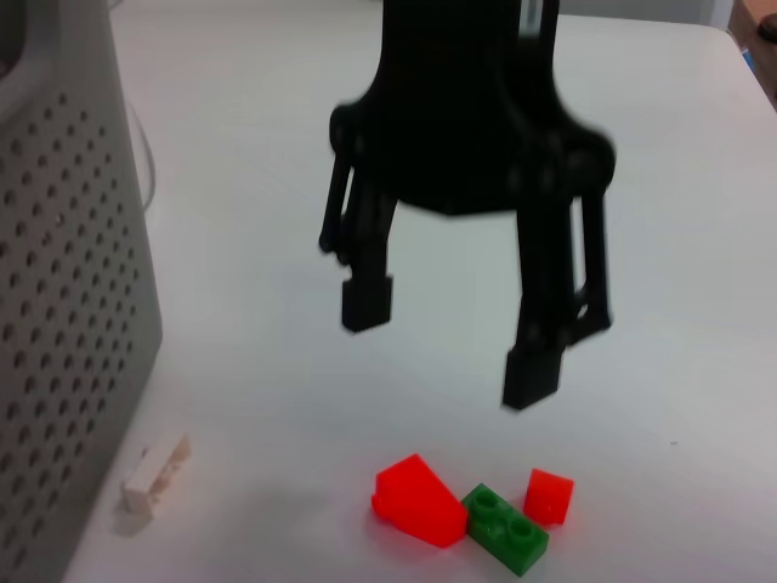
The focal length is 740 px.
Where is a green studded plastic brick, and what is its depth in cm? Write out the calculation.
Pixel: (508, 527)
Edges: (484, 548), (516, 509)
Span in the image = sqrt((516 - 484)**2 + (548 - 509)**2) = 50 px
True span ~ 1.8 cm
Depth = focal length * true span / span in the image = 740 * 1.8 / 50 = 26.6 cm
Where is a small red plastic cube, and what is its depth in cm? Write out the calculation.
Pixel: (549, 496)
Edges: (540, 525), (554, 473)
Span in the image = sqrt((554 - 540)**2 + (525 - 473)**2) = 54 px
True span ~ 2.0 cm
Depth = focal length * true span / span in the image = 740 * 2.0 / 54 = 27.4 cm
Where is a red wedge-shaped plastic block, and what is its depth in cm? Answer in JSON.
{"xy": [419, 501], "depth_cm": 26.7}
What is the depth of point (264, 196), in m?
0.461
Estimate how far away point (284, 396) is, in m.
0.327
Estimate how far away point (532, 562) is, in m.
0.262
